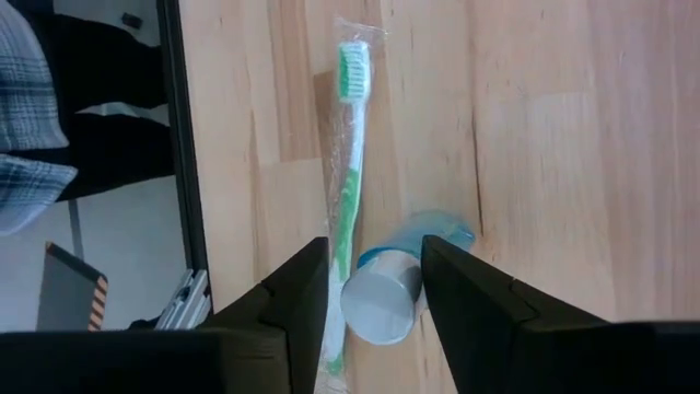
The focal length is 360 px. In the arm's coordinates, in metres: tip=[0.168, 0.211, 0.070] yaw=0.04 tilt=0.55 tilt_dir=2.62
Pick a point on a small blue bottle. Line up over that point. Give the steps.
Small blue bottle: pixel (391, 287)
Where the gripper would land: (382, 256)
Offset right in the picture ≈ 0.005 m
Offset up in the picture ≈ -0.007 m
Picture right, in the arm's axes = (cos(yaw), sin(yaw)) = (cos(0.04), sin(0.04)) = (0.999, 0.040)
Picture up, in the arm's axes = (-sin(yaw), cos(yaw)) = (-0.040, 0.999)
Move = offset right × picture right + offset up × picture up = 0.005 × (0.999, 0.040) + (-0.007) × (-0.040, 0.999) = (0.005, -0.007) m
Goal = tip + move = (0.168, 0.211) + (0.005, -0.007) = (0.173, 0.204) m
Distance to move = √(0.005² + (-0.007)²) = 0.009 m
Lined up before the move (within 0.02 m)? 0.009 < 0.02, so yes
